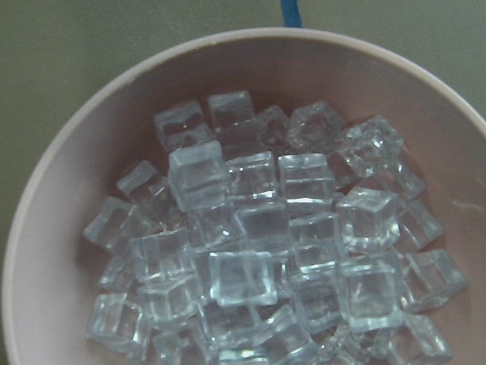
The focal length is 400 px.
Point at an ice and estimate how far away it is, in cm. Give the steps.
Position in the image: (431, 278)
Endpoints: (403, 284), (463, 275)
Apparent size = √((463 − 403)² + (284 − 275)²) = 61 px
Real size ≈ 2.8 cm
Depth = focal length × real size / apparent size = 400 × 2.8 / 61 = 18.4 cm
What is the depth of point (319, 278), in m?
0.176
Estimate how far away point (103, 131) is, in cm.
15.6
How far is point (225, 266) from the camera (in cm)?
15.8
